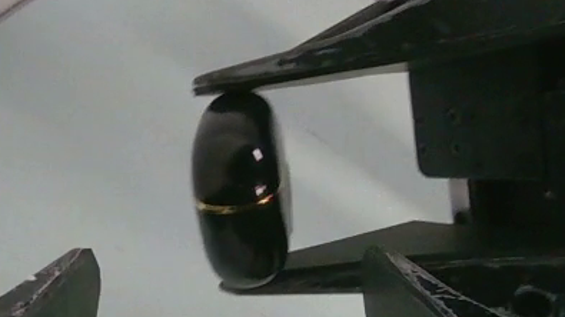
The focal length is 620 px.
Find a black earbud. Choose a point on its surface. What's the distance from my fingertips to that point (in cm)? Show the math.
Where the fingertips would meet: at (227, 261), depth: about 14.9 cm
Black earbud: at (241, 170), depth: about 15.5 cm
Forward = object depth - fingertip depth = 15.5 - 14.9 = 0.6 cm
Right of the fingertips: about 0.3 cm
Down from the fingertips: about -2.2 cm
Total distance = sqrt(forward^2 + right^2 + down^2) = sqrt(0.6^2 + 0.3^2 + (-2.2)^2) = 2.3 cm
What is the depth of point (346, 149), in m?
0.64
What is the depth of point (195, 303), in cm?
50.9
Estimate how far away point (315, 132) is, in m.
0.64
